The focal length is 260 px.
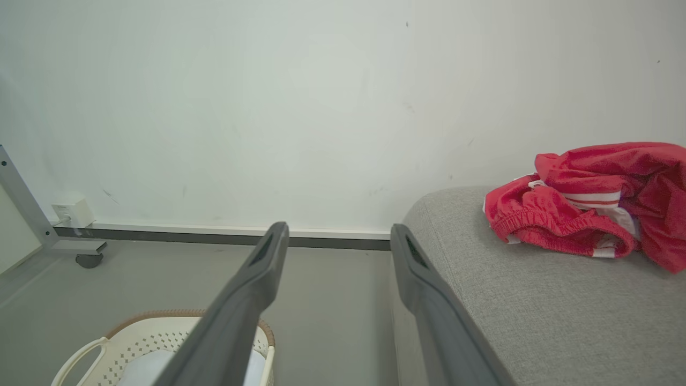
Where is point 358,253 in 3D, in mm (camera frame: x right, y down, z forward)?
(51, 122, 816)

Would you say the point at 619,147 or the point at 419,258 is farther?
the point at 619,147

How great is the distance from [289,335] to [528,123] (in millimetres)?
741

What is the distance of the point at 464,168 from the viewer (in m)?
0.67

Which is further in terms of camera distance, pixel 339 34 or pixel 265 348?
pixel 339 34

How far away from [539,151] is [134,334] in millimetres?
953

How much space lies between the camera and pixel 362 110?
24.19 inches

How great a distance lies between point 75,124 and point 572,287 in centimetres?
110.6

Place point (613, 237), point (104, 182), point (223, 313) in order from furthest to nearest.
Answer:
point (104, 182)
point (613, 237)
point (223, 313)

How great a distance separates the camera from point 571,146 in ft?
2.00

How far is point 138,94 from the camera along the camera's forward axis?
0.64 meters

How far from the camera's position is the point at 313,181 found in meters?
0.72

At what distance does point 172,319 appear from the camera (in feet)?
1.54

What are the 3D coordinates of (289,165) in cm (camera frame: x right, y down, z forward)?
(-14.2, -13.4, 70.4)

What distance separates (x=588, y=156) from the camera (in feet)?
0.90

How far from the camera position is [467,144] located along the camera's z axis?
63.4cm

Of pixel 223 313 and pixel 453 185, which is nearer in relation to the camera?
pixel 223 313

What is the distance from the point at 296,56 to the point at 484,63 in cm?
40.6

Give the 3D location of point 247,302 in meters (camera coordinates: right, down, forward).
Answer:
(-0.027, 0.025, 0.075)

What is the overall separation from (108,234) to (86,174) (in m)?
0.21

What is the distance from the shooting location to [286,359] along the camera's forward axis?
21.45 inches

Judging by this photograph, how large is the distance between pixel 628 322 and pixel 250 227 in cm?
81.8

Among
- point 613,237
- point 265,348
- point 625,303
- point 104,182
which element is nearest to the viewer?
point 625,303
